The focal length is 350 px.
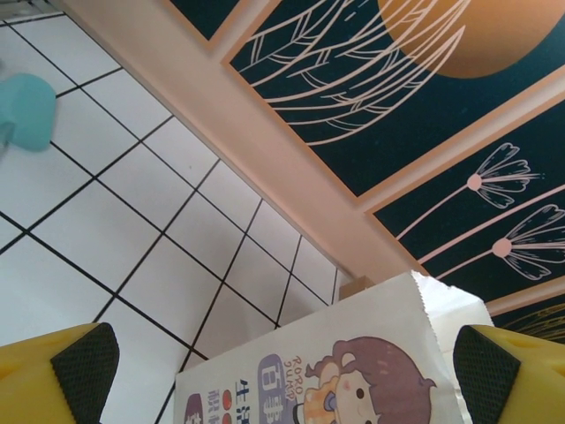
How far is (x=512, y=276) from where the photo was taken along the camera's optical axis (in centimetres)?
64.4

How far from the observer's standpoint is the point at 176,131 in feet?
1.778

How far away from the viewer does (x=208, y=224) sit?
49.1 centimetres

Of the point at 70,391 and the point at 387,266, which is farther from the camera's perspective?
the point at 387,266

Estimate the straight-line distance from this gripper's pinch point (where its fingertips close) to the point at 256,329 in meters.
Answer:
0.383

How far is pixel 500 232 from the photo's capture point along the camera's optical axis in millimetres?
597

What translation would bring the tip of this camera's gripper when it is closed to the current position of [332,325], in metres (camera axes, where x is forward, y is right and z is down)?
(0.135, 0.032, 0.039)

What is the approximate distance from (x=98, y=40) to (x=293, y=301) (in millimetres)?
495

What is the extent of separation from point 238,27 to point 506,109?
395 millimetres

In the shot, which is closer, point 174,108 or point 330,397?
point 330,397

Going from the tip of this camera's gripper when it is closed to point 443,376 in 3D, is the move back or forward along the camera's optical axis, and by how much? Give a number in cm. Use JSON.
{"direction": "forward", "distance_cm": 7.6}

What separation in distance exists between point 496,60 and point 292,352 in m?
0.456

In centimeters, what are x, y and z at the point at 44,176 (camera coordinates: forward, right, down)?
(36.0, -24.6, -3.9)

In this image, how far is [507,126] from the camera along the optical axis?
0.496m

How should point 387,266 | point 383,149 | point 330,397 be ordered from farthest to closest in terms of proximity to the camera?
point 387,266
point 383,149
point 330,397

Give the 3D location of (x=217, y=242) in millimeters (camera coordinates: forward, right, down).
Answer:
(486, -88, 40)

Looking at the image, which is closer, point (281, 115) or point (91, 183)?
point (91, 183)

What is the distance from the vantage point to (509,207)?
567 mm

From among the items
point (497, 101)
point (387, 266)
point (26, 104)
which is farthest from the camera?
point (387, 266)

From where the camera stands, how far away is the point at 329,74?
1.670 feet

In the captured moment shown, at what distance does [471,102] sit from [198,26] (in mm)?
409

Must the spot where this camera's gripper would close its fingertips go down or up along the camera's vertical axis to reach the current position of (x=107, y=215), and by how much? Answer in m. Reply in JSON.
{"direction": "up", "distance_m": 0.033}

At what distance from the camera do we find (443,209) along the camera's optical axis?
595 millimetres

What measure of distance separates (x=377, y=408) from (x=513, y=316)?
26.36 inches

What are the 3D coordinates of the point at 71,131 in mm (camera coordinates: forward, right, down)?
(409, -248, -98)

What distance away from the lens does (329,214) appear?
2.133 ft

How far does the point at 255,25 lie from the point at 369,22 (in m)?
0.157
